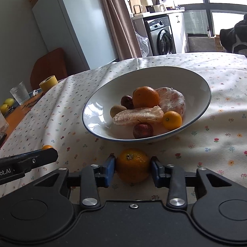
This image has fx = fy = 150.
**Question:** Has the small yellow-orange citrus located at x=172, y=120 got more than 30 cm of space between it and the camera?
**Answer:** nope

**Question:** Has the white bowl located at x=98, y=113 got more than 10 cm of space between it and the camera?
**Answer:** yep

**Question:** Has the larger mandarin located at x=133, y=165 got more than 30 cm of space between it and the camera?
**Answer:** nope

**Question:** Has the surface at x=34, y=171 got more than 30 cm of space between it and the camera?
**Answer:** nope

